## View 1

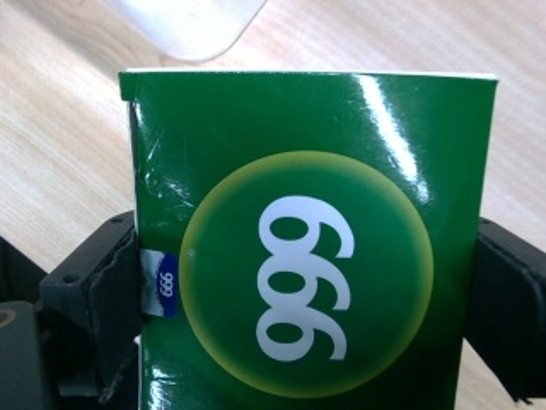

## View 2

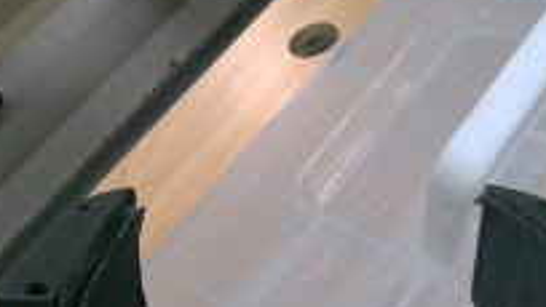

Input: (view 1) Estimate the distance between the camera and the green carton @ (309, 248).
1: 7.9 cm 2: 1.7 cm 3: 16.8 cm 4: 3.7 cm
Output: 1: 7.9 cm
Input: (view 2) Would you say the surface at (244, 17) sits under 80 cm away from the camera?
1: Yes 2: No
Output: 2: No
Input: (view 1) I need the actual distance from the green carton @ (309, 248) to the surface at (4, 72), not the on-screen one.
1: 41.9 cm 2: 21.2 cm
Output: 2: 21.2 cm
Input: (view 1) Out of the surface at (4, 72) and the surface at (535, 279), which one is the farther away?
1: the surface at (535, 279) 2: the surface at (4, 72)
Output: 2: the surface at (4, 72)
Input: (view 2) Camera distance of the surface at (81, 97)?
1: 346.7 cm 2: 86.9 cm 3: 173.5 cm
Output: 3: 173.5 cm
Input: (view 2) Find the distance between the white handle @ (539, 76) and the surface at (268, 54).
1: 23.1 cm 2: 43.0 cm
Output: 2: 43.0 cm
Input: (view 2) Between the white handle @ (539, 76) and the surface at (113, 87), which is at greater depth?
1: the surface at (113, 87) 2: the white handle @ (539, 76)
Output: 1: the surface at (113, 87)
